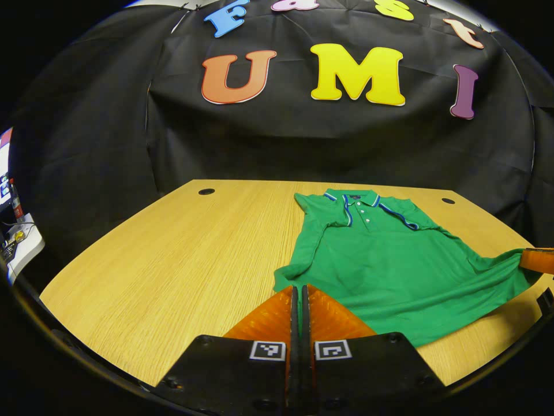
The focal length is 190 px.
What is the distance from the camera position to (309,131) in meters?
0.58

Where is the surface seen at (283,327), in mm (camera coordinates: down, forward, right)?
(68, 76, 1)

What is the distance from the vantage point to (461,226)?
0.28 metres

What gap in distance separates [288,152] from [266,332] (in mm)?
626

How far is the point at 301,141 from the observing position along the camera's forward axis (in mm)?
598

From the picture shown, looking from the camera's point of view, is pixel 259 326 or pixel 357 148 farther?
pixel 357 148

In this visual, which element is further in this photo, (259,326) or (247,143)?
(247,143)

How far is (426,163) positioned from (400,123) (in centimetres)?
21.1

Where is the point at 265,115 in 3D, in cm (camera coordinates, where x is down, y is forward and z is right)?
(-36.6, 57.4, -5.2)

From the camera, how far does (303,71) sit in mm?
478

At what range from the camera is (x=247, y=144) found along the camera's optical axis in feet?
2.09

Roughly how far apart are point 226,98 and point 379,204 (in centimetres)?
66.2

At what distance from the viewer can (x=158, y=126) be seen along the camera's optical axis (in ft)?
2.10

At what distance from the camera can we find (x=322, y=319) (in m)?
0.08

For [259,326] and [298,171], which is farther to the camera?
[298,171]

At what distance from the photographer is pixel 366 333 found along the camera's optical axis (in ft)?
0.21

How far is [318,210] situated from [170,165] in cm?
69.7

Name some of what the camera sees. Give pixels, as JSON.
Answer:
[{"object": "desk", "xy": [176, 260]}, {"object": "shirt", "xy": [395, 271]}]
